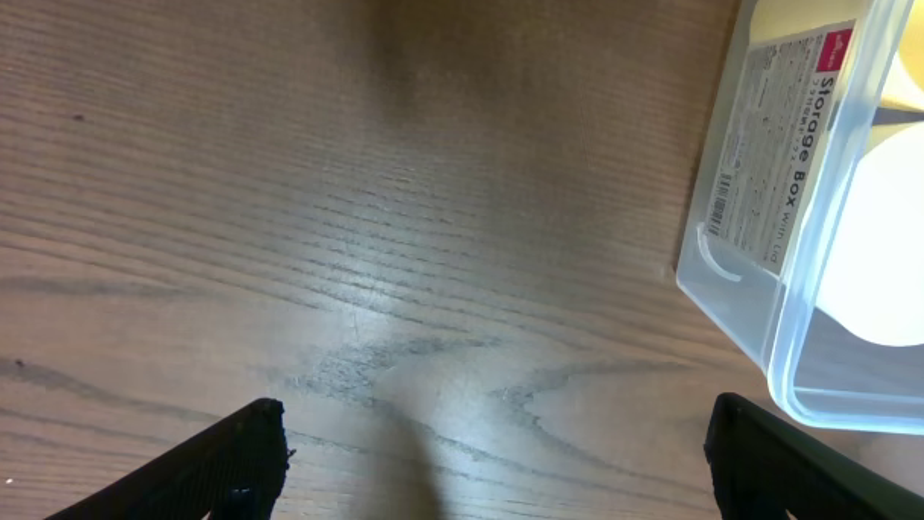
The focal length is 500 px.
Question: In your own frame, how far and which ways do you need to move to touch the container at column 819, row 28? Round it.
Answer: Relative to the jaws and in their own frame, the container is 11 centimetres to the right, 7 centimetres up and 10 centimetres forward.

